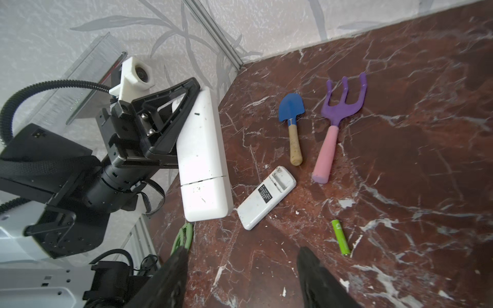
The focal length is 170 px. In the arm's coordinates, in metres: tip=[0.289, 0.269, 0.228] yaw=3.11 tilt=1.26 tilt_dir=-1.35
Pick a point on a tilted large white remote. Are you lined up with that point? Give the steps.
Tilted large white remote: pixel (203, 159)
Spot straight below the gripper: (340, 287)
Error right in the picture ≈ -0.047 m
Error up in the picture ≈ 0.088 m
Picture right, in the arm's axes = (cos(yaw), sin(yaw)) = (cos(3.11), sin(3.11)) = (-1.000, 0.032)
Picture up, in the arm's axes = (-sin(yaw), cos(yaw)) = (-0.032, -1.000)
Move = error right × picture right + error up × picture up = -0.047 × (-1.000, 0.032) + 0.088 × (-0.032, -1.000) = (0.044, -0.090) m
New position = tip + move = (0.289, 0.269) + (0.044, -0.090) = (0.333, 0.179) m
Length of the move = √(0.044² + (-0.090)²) = 0.100 m
Lined up (within 0.02 m)? 0.100 ≥ 0.02, so no
